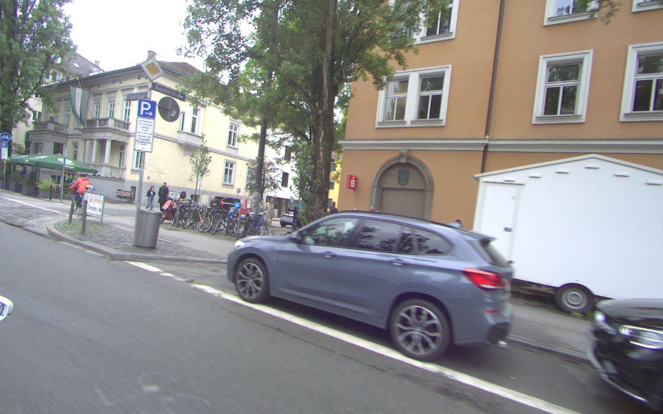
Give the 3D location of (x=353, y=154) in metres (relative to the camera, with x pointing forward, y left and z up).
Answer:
(17.45, -1.04, 3.05)

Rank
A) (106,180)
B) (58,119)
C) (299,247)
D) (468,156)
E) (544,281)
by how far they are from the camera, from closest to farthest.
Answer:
1. (299,247)
2. (544,281)
3. (468,156)
4. (106,180)
5. (58,119)

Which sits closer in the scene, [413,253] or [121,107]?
[413,253]

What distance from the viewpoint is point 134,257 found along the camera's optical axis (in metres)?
7.29

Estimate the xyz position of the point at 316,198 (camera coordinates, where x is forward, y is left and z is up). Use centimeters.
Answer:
(1092, 54, 53)

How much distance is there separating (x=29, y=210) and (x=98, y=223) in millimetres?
4148

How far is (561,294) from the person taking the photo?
22.9 feet

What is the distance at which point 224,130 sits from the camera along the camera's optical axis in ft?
110

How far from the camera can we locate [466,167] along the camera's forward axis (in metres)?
14.5

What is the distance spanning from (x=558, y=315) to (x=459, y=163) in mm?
9041

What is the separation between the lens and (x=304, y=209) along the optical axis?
1122 cm

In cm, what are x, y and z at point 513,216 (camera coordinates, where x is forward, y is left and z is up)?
(750, -396, 0)

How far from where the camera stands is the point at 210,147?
3232 cm

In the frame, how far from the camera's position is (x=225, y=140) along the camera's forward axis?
33.8 meters

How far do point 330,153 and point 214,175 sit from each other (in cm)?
2496

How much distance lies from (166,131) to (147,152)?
23.1m

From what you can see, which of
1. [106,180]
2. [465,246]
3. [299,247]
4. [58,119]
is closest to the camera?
[465,246]

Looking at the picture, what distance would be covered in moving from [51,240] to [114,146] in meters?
26.5

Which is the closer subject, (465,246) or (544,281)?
(465,246)

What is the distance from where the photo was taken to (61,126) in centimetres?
3514

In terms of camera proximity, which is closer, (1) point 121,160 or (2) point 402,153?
(2) point 402,153

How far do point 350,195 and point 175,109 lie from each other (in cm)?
1010

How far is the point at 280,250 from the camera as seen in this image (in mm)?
5016
